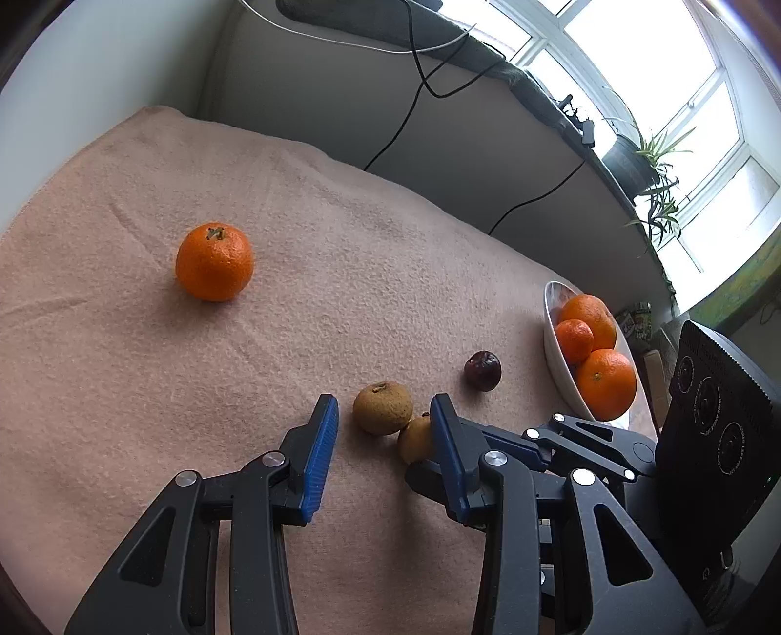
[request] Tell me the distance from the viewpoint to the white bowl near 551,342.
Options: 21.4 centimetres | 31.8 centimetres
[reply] 21.4 centimetres
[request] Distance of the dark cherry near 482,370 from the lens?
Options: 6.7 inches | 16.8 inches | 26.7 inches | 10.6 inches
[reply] 6.7 inches
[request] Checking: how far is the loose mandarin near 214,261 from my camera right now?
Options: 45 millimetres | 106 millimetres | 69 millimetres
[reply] 106 millimetres
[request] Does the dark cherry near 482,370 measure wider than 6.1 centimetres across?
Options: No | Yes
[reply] No
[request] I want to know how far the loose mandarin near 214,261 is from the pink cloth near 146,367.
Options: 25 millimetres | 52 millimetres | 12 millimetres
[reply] 52 millimetres
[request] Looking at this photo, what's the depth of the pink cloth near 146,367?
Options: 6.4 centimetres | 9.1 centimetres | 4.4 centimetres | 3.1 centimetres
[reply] 9.1 centimetres
